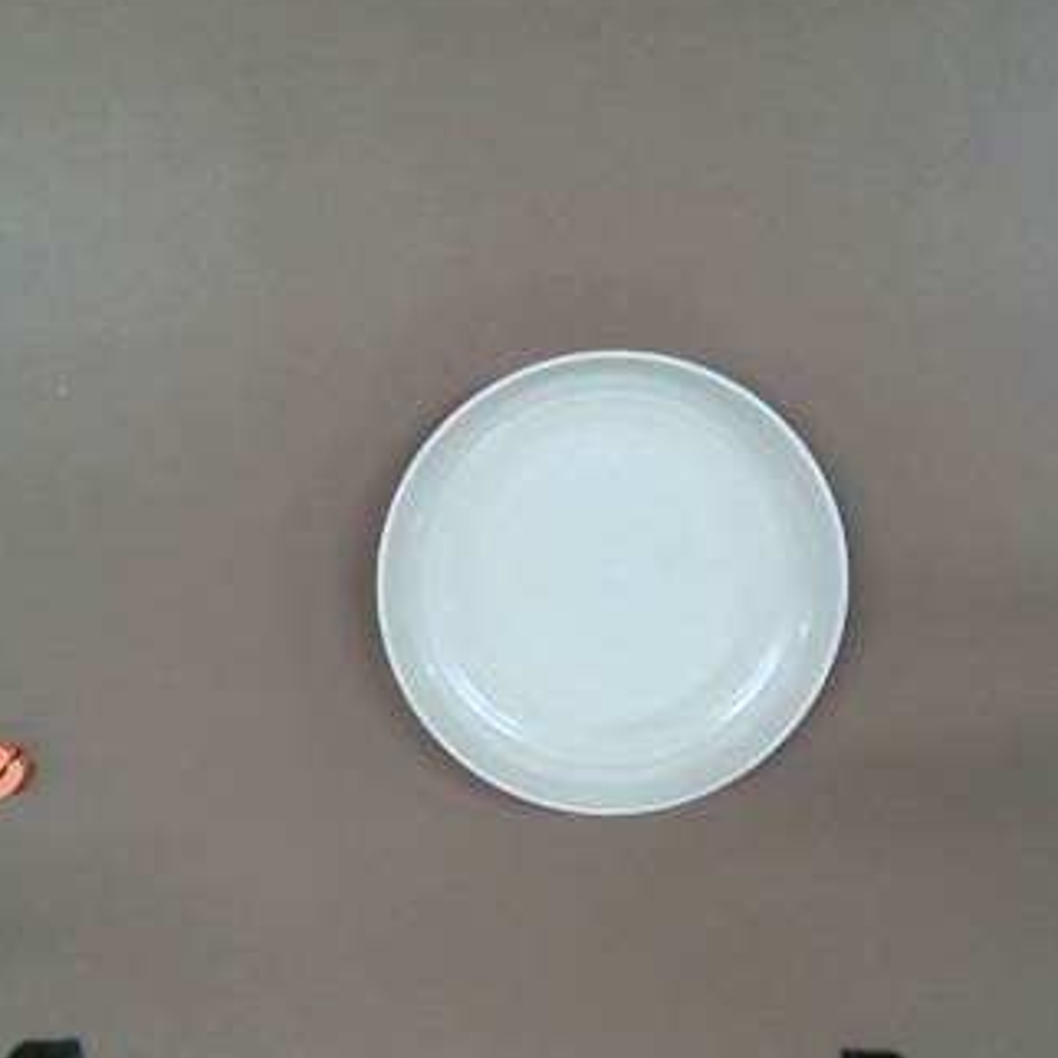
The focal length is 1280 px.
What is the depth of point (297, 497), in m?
0.548
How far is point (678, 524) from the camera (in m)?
0.548
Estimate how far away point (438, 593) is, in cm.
54.9
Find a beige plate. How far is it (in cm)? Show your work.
Pixel: (616, 583)
Edge pixels: (376, 583), (849, 583)
Size in the image = 849 - 376 = 473 px
True size ≈ 19.9 cm
Distance = focal length × true size / size in the image = 1280 × 19.9 / 473 = 53.9 cm
